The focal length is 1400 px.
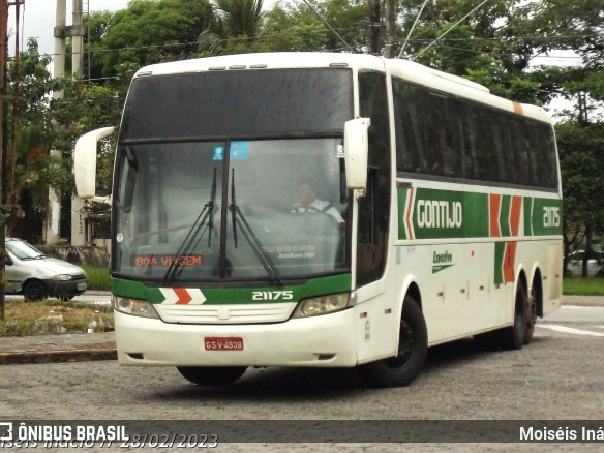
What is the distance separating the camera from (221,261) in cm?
1236

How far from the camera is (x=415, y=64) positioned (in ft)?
49.8

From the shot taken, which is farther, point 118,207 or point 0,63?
point 0,63

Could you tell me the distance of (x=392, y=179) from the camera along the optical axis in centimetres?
1364

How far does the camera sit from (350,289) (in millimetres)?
12312

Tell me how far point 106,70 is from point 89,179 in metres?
56.1

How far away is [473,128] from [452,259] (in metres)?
1.96

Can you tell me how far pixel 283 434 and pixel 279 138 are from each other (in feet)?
11.0

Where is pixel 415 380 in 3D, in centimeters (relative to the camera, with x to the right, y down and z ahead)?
(117, 158, 1440)

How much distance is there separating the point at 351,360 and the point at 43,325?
28.0ft

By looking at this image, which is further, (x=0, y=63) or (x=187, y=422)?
(x=0, y=63)

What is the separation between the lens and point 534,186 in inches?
782

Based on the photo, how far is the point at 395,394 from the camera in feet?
42.8

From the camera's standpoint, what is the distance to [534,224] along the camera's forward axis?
19.6 meters

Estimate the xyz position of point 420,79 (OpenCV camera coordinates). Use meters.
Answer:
(1.27, -1.58, 15.01)

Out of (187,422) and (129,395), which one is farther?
(129,395)

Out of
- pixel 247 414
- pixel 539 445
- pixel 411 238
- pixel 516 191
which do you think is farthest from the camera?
pixel 516 191

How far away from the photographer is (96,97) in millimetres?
41536

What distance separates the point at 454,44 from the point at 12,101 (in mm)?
28774

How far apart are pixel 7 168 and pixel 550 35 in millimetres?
30196

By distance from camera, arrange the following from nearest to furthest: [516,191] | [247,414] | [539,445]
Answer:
[539,445] → [247,414] → [516,191]

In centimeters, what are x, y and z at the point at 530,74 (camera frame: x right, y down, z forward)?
(779, -518, 4771)

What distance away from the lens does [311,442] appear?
9.77 meters
